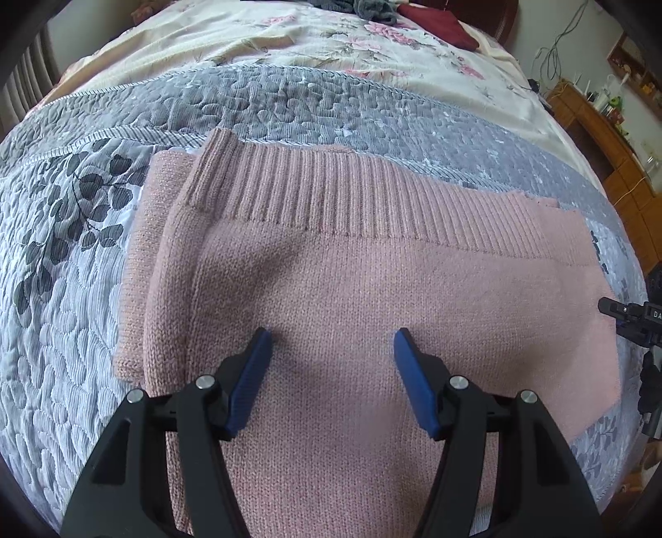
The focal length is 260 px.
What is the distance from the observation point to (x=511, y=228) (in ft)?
0.599

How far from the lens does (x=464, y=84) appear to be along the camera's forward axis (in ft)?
1.273

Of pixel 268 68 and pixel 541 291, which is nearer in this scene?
pixel 541 291

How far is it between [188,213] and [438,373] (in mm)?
138

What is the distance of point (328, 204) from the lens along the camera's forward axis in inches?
5.86

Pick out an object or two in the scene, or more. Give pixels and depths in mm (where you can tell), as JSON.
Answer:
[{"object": "maroon cloth", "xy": [442, 25]}, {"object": "bed", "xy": [83, 289]}, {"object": "pink knit sweater", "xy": [372, 298], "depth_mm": 134}, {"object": "floral sheet", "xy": [232, 37]}, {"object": "grey quilted coverlet", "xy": [62, 289]}]

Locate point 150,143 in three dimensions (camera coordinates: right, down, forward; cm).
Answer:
(-16.0, -11.3, 16.0)

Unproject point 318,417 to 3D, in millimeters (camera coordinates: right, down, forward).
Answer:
(-7, 68, 106)

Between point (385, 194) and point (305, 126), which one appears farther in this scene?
point (305, 126)

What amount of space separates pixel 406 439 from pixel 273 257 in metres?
0.118

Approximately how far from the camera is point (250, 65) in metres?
0.233

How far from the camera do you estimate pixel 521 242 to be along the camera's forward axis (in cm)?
17.6

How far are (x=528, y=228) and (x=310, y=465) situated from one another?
254mm

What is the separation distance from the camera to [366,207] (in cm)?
15.5

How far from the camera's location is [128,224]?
0.445 ft

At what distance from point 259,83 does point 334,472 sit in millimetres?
333

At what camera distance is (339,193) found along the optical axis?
155 mm

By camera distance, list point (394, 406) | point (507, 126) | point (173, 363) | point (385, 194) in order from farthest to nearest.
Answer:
1. point (507, 126)
2. point (385, 194)
3. point (394, 406)
4. point (173, 363)
